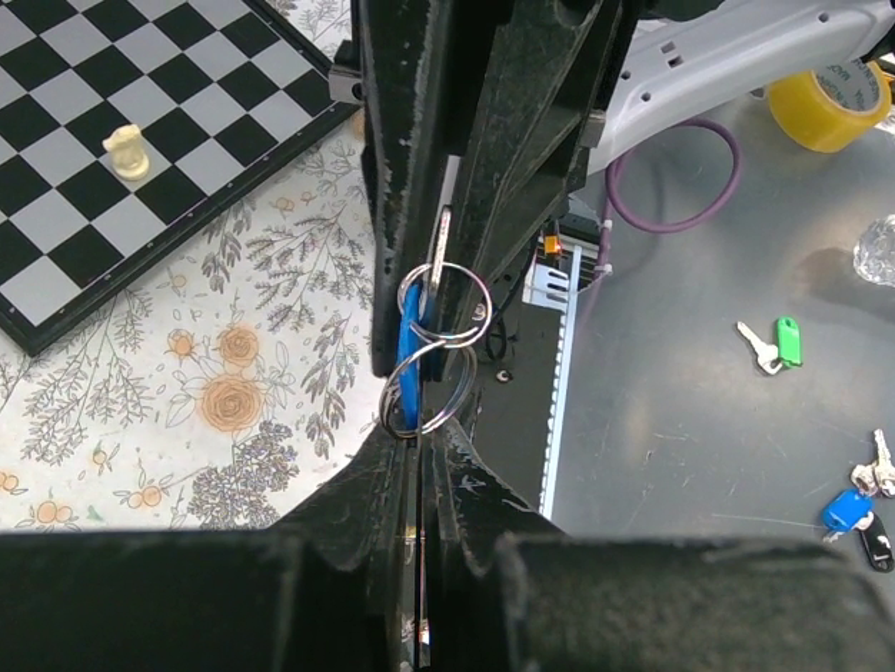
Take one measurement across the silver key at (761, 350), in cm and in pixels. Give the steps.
Actual span ≈ 5.2 cm
Edges: (737, 326), (779, 368)
Apparent span = √((779 - 737)² + (368 - 326)²) = 59 px
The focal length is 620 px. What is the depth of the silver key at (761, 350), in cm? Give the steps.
Distance from the camera = focal length · actual span / apparent span = 620 · 5.2 / 59 = 54.6 cm
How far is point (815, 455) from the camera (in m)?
0.521
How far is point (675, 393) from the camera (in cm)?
50.8
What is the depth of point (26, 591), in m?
0.031
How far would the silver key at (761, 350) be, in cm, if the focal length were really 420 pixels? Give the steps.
Distance from the camera = focal length · actual span / apparent span = 420 · 5.2 / 59 = 37.0 cm
